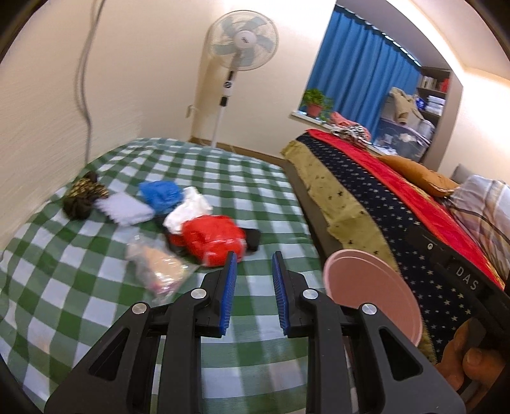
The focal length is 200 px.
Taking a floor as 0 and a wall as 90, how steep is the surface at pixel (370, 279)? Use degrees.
71 deg

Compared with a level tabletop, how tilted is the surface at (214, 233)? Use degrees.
15 deg

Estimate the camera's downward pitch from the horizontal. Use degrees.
32 deg

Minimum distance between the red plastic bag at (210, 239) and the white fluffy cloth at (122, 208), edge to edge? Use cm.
6 cm

